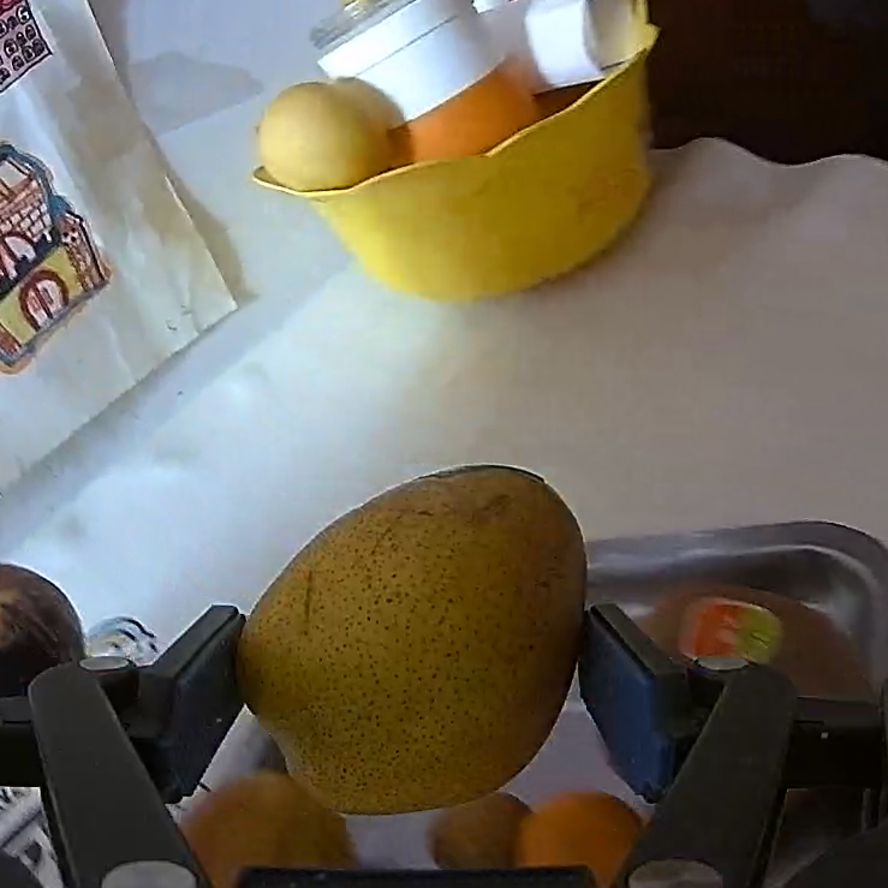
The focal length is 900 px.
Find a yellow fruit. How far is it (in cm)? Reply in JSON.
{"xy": [406, 662], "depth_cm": 12.0}
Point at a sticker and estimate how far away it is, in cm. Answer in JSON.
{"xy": [27, 261], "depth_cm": 43.3}
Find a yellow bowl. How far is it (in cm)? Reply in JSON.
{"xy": [500, 222], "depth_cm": 39.7}
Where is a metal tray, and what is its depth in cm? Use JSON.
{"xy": [847, 576], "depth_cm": 22.5}
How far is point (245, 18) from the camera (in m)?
0.482
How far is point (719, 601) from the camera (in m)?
0.197
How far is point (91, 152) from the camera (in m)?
0.442
